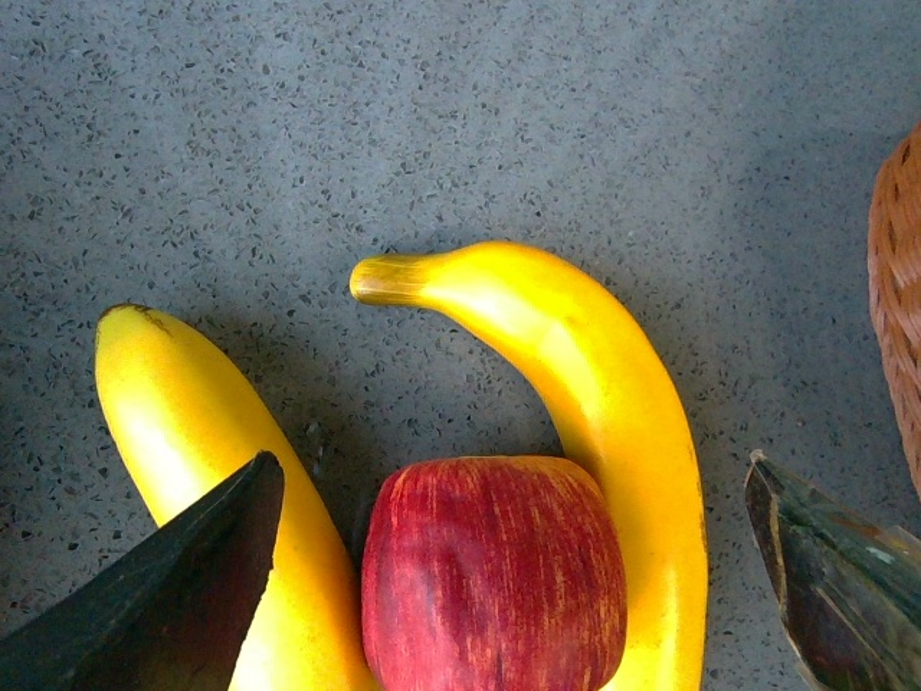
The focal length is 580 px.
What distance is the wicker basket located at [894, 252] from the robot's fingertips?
roughly 21.8 centimetres
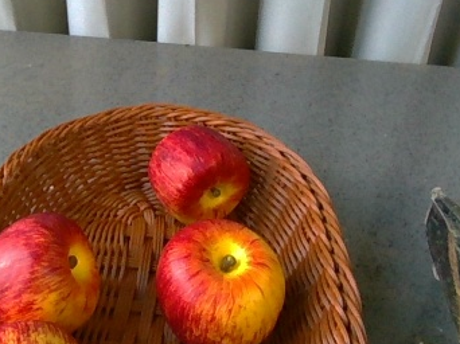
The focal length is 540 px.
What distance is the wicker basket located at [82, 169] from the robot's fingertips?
roughly 33.6 centimetres
